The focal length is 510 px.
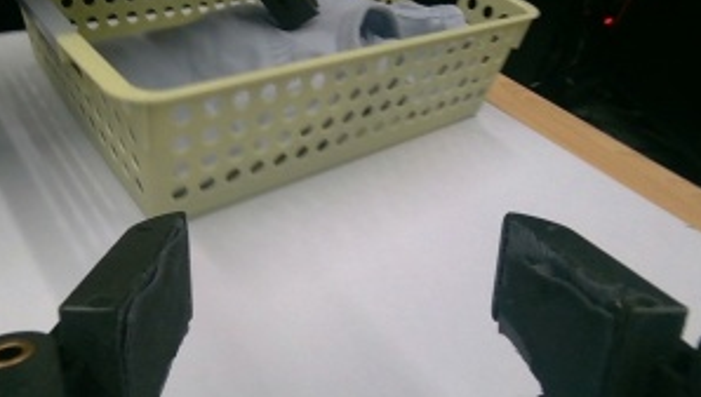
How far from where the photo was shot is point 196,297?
8.96 inches

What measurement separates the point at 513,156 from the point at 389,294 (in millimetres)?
172

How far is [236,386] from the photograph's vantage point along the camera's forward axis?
0.657ft

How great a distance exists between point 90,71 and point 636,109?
194.7 centimetres

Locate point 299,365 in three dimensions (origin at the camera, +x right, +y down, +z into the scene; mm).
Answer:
(-22, 71, 214)

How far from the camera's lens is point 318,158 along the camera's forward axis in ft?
0.99

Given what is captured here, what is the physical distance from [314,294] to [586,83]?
1.95 metres

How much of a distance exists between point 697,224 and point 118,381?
42.7 cm

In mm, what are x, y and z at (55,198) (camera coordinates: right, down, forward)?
(-154, 0, 252)

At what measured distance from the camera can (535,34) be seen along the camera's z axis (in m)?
1.58

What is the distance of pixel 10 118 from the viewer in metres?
0.29

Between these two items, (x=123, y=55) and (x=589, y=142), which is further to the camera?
(x=589, y=142)

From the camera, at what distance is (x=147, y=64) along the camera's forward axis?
32.2cm

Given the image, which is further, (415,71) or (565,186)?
(565,186)

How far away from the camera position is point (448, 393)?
0.720 feet

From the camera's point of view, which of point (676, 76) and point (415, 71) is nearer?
point (415, 71)

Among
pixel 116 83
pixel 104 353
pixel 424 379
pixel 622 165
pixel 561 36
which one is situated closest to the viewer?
pixel 104 353

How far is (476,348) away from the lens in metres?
0.24

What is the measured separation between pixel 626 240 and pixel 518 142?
10.2 cm

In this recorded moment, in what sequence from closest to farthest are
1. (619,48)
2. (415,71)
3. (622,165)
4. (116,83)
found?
(116,83)
(415,71)
(622,165)
(619,48)

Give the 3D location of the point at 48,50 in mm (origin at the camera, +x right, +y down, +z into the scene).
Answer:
(-181, -89, 292)

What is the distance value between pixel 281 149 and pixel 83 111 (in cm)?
11.8

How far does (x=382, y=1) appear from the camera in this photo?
0.45 m
